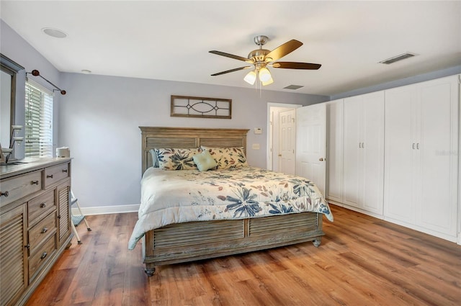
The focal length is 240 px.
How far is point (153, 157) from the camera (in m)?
3.96
